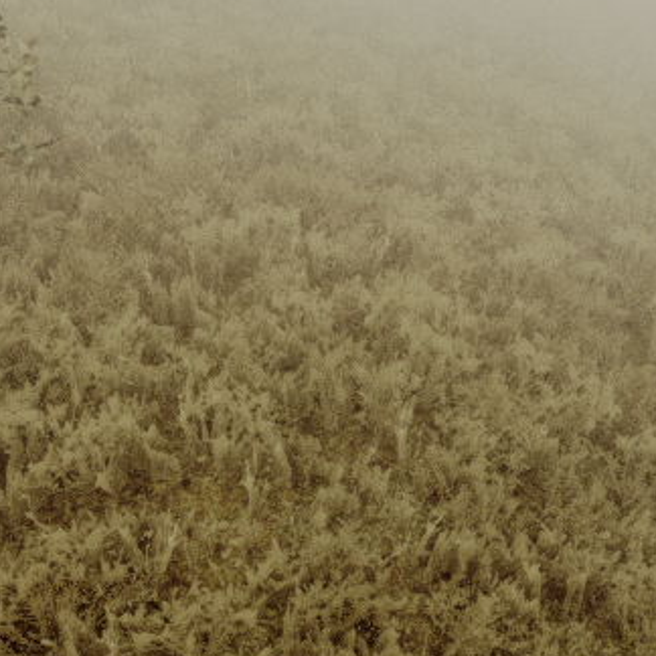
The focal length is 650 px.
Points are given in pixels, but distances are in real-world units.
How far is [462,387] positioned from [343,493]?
117cm

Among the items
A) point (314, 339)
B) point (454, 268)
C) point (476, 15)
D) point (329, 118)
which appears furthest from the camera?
point (476, 15)

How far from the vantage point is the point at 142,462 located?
4126 mm

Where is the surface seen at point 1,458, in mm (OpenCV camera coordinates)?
(-1817, 724, 4019)

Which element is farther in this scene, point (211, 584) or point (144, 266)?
point (144, 266)

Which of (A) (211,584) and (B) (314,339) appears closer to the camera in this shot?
(A) (211,584)

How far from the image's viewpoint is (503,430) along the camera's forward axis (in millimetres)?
4157

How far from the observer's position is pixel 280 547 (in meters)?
3.81

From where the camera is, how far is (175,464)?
13.1ft

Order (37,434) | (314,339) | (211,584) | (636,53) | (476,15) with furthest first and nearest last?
(476,15) → (636,53) → (314,339) → (37,434) → (211,584)

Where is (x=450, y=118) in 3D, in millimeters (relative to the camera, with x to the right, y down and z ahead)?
(1820, -3077, 9142)

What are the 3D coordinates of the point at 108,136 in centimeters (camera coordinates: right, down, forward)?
(-224, -203, 705)

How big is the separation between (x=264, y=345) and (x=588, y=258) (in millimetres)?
3725

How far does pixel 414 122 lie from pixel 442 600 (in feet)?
23.3

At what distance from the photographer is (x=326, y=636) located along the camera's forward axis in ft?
10.6

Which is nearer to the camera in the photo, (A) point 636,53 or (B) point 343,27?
(B) point 343,27

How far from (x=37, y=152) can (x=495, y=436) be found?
4.86m

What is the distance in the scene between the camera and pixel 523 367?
505 centimetres

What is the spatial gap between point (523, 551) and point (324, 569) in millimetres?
1101

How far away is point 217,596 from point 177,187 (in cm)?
414

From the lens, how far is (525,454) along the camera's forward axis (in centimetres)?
402

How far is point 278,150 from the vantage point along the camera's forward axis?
7.47 metres

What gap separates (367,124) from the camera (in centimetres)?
786
